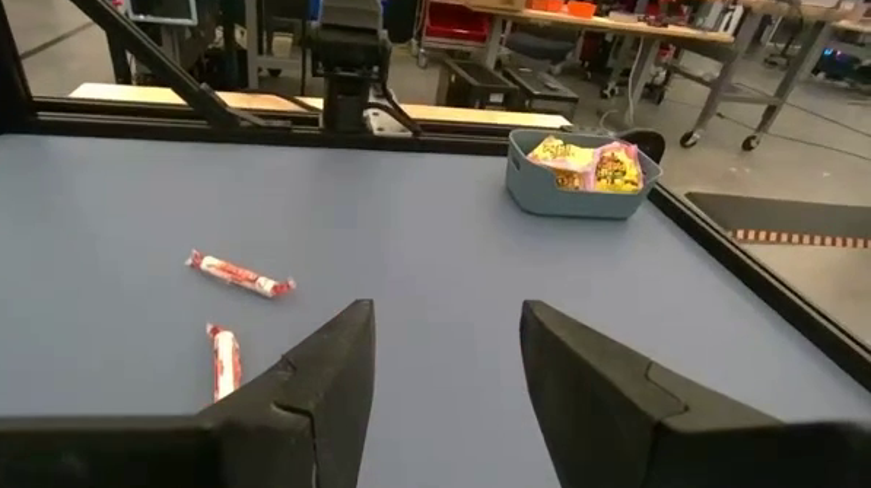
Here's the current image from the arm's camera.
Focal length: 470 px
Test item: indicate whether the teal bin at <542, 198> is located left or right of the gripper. Right.
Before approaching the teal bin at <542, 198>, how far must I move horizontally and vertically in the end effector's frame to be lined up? 13.0 cm right, 8.2 cm down.
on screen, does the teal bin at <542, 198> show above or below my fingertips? Above.
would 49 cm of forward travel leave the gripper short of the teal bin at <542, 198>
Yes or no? No.
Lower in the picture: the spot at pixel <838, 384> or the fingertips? The spot at pixel <838, 384>.
